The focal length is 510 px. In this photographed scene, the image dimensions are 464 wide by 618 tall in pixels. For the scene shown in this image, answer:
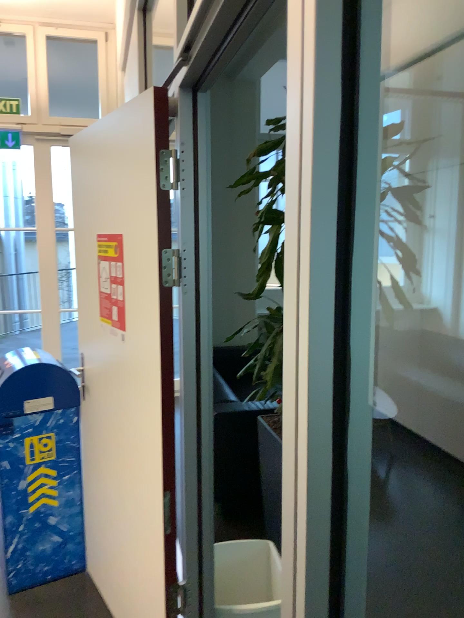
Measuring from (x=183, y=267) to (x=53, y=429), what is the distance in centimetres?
125

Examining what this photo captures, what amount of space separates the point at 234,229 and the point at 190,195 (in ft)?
10.7

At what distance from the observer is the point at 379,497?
10.6 ft

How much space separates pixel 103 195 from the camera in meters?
1.93

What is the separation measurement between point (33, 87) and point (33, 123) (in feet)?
1.02

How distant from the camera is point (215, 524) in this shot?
306 centimetres

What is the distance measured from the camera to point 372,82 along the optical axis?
0.61 m

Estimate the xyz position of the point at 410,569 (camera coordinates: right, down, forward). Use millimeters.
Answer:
(901, 1341, 2568)

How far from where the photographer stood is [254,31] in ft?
3.56

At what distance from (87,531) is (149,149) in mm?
1839

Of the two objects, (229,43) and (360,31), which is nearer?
(360,31)

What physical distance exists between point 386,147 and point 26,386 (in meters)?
2.00

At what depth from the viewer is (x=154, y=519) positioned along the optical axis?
171 cm

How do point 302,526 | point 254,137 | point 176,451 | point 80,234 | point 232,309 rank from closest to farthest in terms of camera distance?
point 302,526 < point 176,451 < point 80,234 < point 254,137 < point 232,309

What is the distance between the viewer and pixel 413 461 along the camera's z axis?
3752 millimetres

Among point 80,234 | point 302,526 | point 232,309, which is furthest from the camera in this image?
point 232,309

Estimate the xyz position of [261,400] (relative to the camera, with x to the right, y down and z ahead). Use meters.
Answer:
(0.16, 0.52, 2.69)

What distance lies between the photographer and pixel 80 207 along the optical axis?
2201 millimetres

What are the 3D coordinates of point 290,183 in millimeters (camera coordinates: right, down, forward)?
(77, -156, 673)

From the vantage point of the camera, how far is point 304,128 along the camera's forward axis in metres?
0.61

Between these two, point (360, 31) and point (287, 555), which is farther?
point (287, 555)

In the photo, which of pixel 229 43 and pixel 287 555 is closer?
pixel 287 555

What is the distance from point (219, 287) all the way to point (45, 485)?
107 inches
